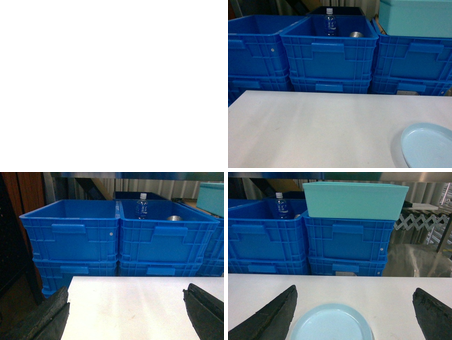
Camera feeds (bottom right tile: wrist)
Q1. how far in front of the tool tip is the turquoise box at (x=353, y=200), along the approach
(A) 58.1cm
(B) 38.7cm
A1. B

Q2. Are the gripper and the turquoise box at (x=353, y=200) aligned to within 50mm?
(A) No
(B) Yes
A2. B

